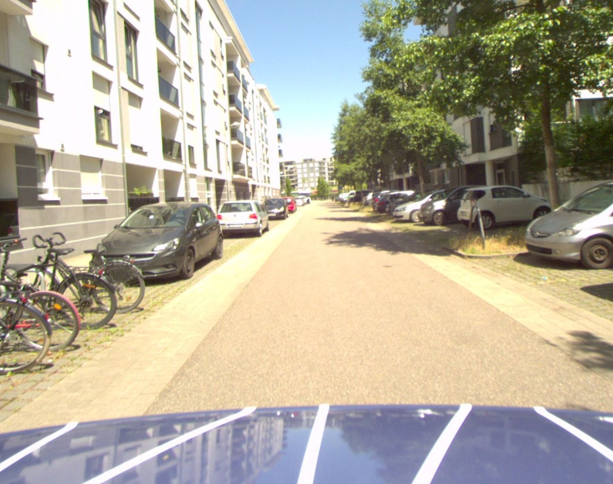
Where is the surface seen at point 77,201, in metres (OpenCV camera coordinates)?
(-6.68, -1.22, 12.52)

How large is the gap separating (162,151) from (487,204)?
1401 centimetres

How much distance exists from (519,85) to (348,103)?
47.4 m

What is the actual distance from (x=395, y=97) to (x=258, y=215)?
9.51 m

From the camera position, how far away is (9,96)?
978 centimetres

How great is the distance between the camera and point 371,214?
99.0 ft

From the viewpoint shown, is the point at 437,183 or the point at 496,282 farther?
the point at 437,183

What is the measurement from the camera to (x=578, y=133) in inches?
655

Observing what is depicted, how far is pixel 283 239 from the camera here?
16.3 meters

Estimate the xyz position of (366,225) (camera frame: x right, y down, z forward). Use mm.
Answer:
(3059, -892, 21246)

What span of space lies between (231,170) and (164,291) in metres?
26.9

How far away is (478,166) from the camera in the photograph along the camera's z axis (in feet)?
99.1

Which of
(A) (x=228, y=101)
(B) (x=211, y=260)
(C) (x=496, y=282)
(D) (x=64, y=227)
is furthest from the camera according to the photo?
(A) (x=228, y=101)

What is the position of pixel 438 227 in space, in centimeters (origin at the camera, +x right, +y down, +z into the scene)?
(539, -63, 1691)

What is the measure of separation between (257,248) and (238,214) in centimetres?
233

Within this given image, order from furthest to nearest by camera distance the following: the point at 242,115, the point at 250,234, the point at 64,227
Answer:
the point at 242,115 > the point at 250,234 > the point at 64,227

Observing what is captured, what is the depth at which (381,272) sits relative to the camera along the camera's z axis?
29.4 feet

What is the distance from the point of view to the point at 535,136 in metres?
20.2

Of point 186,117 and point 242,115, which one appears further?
point 242,115

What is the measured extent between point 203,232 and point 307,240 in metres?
6.88

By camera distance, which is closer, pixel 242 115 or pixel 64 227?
pixel 64 227

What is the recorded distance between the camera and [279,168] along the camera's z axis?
73.6 m

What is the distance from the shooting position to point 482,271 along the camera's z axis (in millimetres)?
8464
